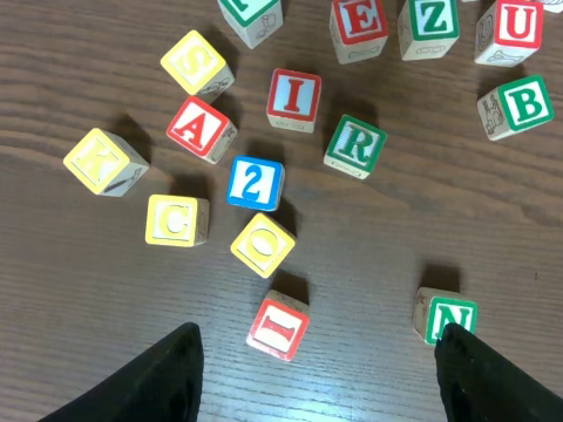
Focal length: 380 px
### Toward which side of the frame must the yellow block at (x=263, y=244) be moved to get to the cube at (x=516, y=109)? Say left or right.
right

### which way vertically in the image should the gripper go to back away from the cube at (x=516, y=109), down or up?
down

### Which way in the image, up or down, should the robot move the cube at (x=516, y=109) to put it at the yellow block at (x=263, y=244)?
down

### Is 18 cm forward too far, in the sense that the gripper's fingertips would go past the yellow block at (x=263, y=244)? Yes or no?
yes

